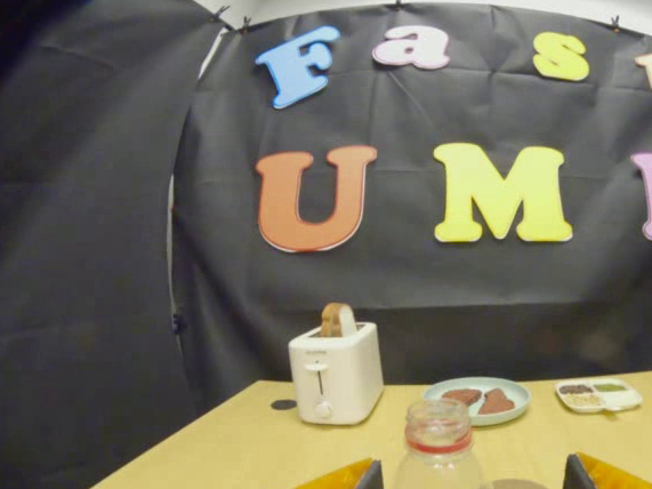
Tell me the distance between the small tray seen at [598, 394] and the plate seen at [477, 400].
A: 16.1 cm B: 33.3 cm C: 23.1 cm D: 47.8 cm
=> C
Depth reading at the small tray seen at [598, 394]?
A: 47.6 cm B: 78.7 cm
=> A
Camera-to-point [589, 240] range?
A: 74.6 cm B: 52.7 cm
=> A
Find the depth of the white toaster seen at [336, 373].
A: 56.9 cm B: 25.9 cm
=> A
